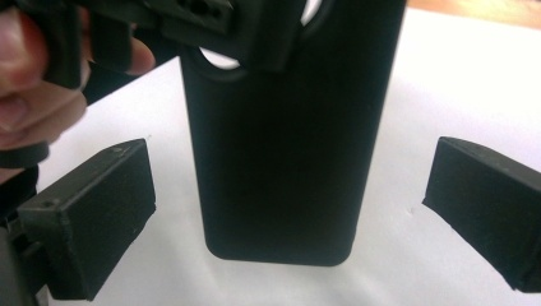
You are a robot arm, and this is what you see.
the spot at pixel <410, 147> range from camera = 22 cm
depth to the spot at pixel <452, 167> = 8 cm
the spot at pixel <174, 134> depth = 31 cm
